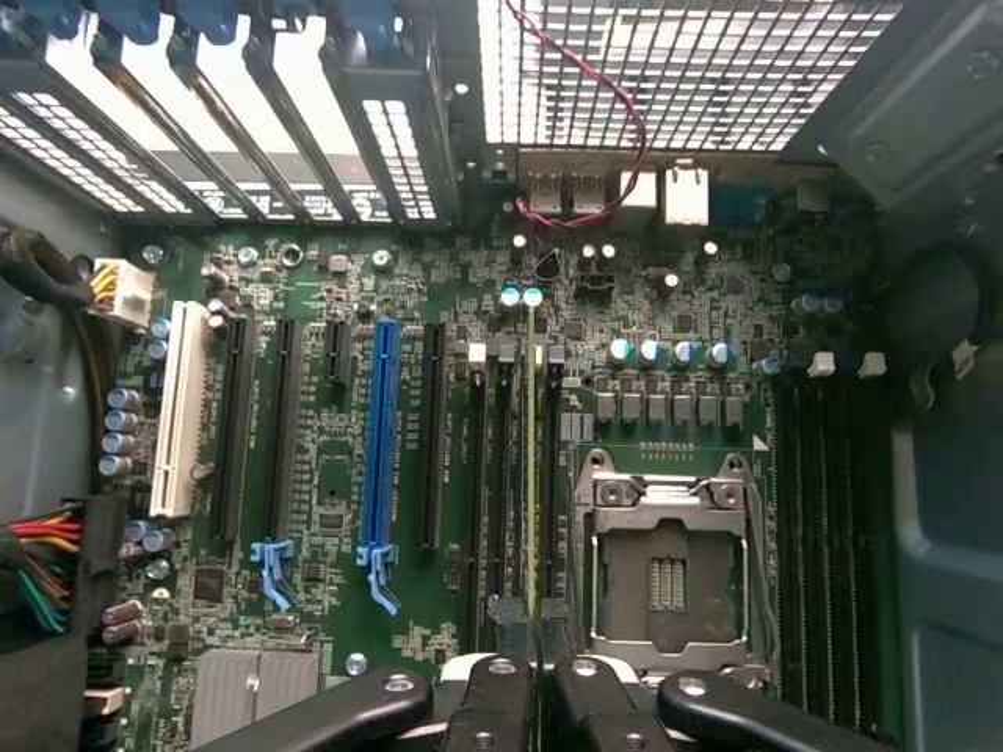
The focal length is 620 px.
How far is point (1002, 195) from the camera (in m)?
0.19
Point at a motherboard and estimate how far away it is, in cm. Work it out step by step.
Pixel: (387, 431)
Edges: (124, 493), (775, 462)
Apparent size = √((775 - 124)² + (493 - 462)²) = 652 px
Actual size ≈ 26.6 cm
Depth = focal length · actual size / apparent size = 620 · 26.6 / 652 = 25.3 cm
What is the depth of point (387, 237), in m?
0.27
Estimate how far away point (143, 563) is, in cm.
24.8
